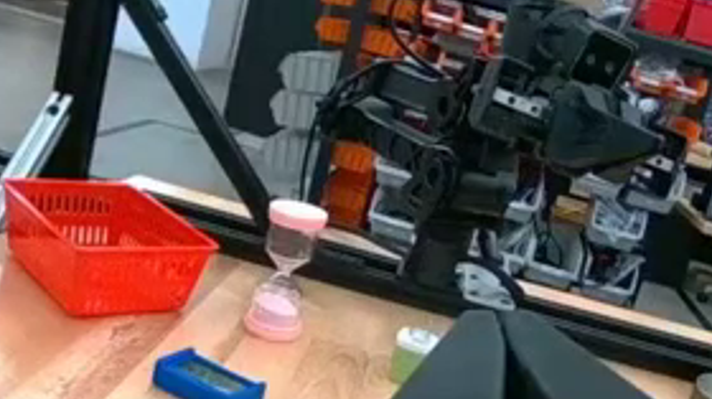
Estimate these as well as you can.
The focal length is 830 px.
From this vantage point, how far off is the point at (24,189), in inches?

It's 25.7 in away.

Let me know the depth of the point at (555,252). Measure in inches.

That's 93.1 in.

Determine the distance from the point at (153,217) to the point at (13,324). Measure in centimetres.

About 15.7 cm, straight-line.

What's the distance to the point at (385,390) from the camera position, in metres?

Somewhere near 0.585 m.

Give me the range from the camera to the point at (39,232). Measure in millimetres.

605 mm or so.

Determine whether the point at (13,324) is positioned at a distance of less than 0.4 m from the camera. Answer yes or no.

no

